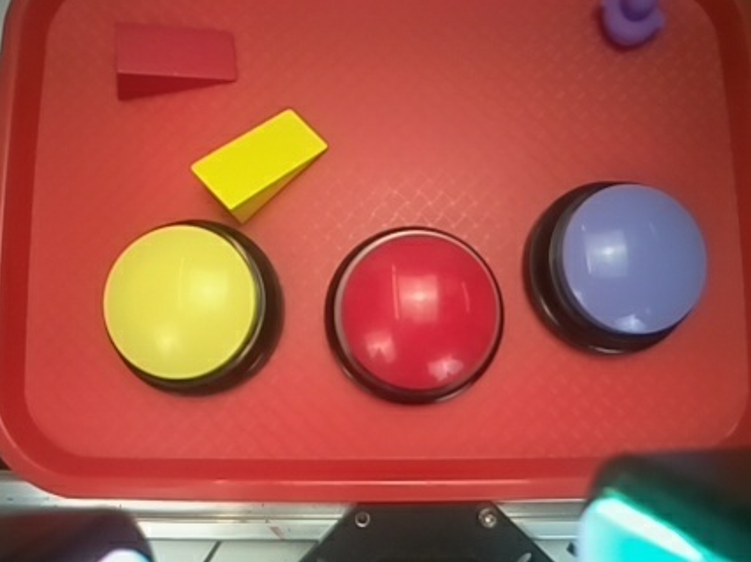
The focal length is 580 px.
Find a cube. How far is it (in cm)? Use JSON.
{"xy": [261, 160], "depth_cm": 28.3}
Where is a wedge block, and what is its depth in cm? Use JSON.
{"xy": [173, 58], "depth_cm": 29.8}
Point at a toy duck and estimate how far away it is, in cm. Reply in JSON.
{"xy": [632, 16], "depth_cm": 29.7}
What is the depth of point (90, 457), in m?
0.28
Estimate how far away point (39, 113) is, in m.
0.30
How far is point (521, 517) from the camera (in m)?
0.29
